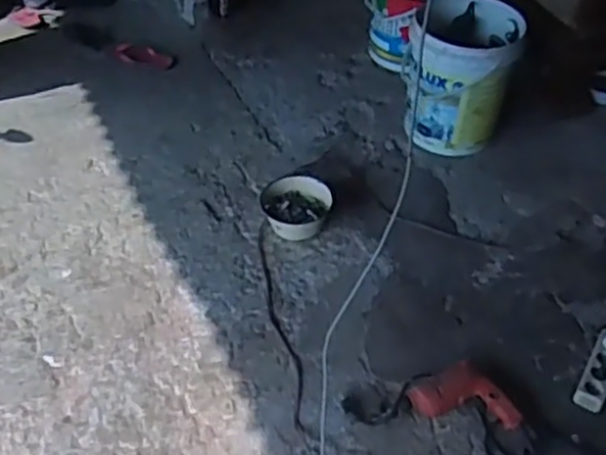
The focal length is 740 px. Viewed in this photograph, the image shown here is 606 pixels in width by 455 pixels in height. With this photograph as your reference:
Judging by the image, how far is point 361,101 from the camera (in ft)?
7.668

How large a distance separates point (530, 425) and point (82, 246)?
3.704 feet

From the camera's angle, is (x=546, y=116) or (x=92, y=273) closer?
(x=92, y=273)

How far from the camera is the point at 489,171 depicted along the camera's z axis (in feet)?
6.880

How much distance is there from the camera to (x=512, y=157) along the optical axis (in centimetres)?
215.9

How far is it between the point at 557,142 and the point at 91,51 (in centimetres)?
150.1

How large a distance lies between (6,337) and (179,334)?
385mm

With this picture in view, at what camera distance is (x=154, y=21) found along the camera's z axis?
260.9 cm

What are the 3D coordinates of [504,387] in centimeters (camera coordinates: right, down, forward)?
(42.9, 34.0, 159.6)

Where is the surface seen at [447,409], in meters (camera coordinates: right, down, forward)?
(0.297, 0.372, 1.539)

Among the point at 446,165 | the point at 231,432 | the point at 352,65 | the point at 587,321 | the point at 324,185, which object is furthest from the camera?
the point at 352,65

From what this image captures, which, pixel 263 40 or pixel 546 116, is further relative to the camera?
pixel 263 40

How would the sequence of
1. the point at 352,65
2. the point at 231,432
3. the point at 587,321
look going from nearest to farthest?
the point at 231,432 → the point at 587,321 → the point at 352,65

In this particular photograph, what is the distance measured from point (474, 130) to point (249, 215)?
0.680 meters

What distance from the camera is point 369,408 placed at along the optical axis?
1554mm

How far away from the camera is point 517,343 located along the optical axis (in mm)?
1677

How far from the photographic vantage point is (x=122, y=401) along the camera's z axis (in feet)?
5.167

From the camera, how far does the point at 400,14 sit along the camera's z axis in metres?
2.251

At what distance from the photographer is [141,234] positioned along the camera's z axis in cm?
189.4

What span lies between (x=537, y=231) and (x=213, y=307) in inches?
33.75

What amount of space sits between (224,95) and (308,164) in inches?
16.48

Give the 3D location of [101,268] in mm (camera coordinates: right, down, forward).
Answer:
(-496, 99, 1827)

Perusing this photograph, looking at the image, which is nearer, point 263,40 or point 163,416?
point 163,416
